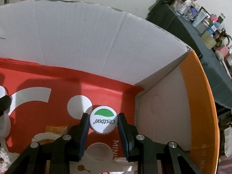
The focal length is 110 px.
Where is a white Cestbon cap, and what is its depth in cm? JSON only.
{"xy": [103, 122], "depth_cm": 11.3}
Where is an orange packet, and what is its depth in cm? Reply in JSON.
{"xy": [55, 129], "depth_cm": 11.2}
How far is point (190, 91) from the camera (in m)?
0.070
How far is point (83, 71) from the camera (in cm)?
11.9
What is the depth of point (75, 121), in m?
0.127
